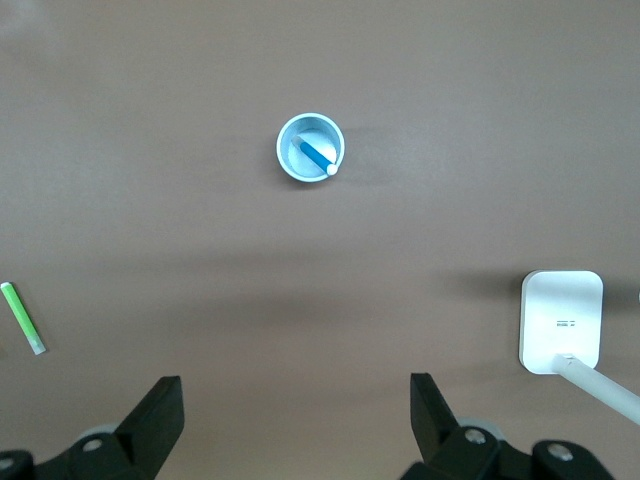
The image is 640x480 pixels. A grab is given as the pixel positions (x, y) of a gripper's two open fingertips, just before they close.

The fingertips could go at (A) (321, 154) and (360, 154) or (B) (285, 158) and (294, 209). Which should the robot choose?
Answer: A

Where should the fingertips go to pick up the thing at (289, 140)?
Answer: [[328, 183], [330, 116]]

